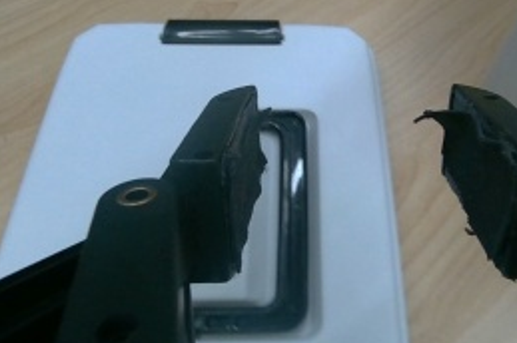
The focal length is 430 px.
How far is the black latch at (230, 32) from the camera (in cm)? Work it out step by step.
True size ≈ 6.9 cm
Edges: (162, 32), (282, 32)
Size in pixels = 282 - 162 = 120 px
Depth = focal length * true size / size in pixels = 430 * 6.9 / 120 = 24.7 cm
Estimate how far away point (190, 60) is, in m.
0.241
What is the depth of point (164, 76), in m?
0.235
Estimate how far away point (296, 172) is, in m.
0.211
